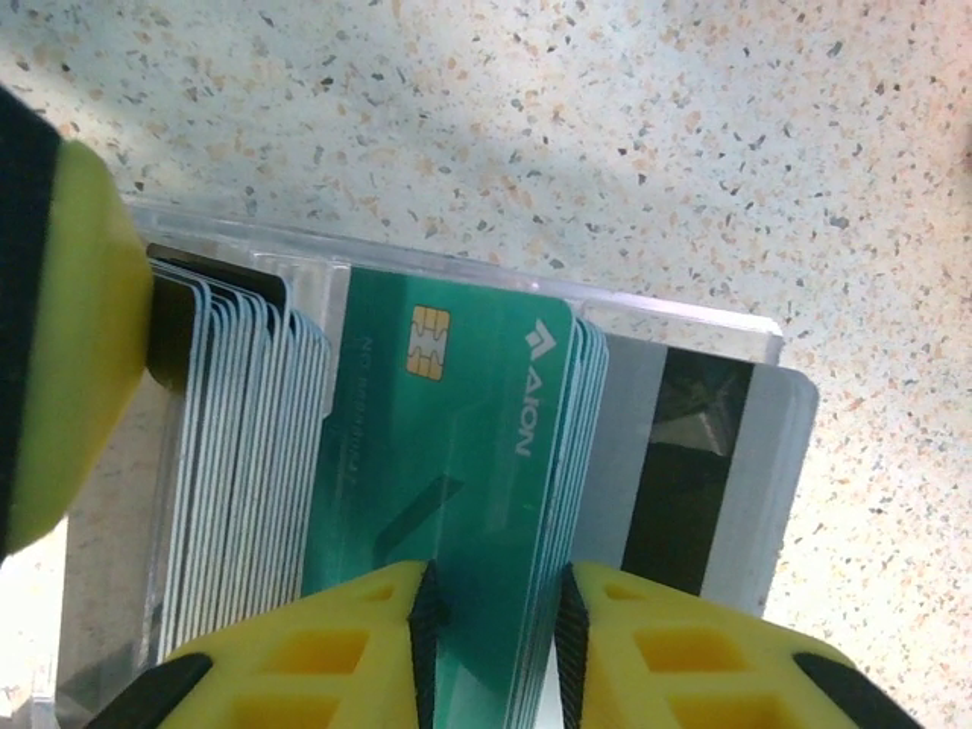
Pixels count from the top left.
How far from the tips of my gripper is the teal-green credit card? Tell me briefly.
The gap from the gripper tips to the teal-green credit card is around 2.2cm.

